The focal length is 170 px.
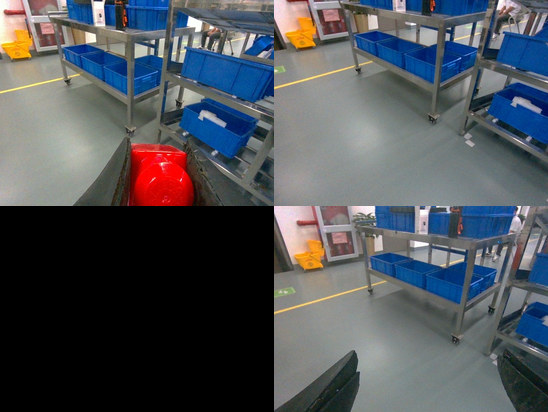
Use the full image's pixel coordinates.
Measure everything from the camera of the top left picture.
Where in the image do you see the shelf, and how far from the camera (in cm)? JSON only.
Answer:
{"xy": [129, 36], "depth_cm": 114.2}

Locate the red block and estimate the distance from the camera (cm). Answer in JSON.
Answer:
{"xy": [159, 176], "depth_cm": 7.1}

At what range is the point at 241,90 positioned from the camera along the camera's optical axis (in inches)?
33.60

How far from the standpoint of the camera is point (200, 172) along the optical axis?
0.074 meters

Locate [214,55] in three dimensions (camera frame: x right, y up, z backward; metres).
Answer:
(0.402, 0.273, -0.914)

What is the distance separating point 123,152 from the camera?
84 mm

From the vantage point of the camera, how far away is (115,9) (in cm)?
126.8

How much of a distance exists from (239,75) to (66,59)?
2088 millimetres

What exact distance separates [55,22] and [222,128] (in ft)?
7.030

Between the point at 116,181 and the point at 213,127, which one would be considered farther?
the point at 213,127

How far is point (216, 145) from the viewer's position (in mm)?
1118

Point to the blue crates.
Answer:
(125, 75)

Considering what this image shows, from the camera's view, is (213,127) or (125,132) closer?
(213,127)

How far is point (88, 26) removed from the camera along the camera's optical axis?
153.1 centimetres

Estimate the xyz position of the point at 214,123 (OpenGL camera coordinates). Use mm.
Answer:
(480, -104, -1100)

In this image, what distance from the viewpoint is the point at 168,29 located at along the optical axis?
99.3cm

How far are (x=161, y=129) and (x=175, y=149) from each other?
1.254 m

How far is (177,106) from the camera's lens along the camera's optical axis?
206.3 cm

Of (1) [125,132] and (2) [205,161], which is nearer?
(2) [205,161]

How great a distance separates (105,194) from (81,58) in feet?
6.704
